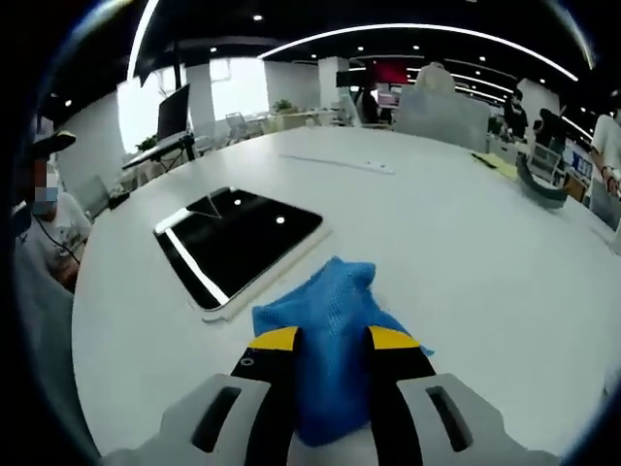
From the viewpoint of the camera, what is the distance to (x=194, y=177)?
454 millimetres

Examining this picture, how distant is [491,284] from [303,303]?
0.556ft

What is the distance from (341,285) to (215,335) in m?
0.099

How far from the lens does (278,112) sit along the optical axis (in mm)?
3587

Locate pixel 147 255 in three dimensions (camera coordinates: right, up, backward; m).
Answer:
(-0.234, -0.023, -0.198)

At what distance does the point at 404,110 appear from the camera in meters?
0.800

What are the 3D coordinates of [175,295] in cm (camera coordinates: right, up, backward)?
(-13.9, -5.4, -15.0)

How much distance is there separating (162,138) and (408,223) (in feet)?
3.708

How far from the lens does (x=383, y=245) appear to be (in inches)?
7.69

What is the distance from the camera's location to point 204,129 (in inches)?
146.77

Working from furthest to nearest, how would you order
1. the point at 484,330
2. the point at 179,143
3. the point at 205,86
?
1. the point at 205,86
2. the point at 179,143
3. the point at 484,330

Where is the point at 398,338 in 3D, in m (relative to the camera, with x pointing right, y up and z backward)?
(0.037, -0.049, -0.087)

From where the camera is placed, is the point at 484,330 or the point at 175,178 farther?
the point at 175,178

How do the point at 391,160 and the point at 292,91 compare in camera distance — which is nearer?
the point at 391,160

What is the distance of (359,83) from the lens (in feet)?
9.348

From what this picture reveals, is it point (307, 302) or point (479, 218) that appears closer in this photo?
point (307, 302)

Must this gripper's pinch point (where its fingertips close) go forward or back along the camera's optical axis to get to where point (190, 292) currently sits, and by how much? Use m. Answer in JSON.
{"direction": "forward", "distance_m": 0.020}

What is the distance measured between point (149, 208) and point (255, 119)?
14.997ft

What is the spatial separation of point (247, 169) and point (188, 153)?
664 millimetres

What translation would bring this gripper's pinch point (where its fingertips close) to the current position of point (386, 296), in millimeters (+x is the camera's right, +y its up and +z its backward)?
(37, 11, -19)

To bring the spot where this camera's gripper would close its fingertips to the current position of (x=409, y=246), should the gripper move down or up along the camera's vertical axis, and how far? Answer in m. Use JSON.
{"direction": "up", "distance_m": 0.048}

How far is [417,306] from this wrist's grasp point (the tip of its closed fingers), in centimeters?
6.0

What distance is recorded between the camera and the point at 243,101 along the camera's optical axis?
410.6 cm

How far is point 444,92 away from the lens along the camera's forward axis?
2.146 ft

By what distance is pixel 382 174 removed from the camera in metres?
0.355

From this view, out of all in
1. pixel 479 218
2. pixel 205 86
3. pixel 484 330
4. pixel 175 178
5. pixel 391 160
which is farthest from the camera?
pixel 205 86

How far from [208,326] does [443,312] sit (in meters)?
0.179
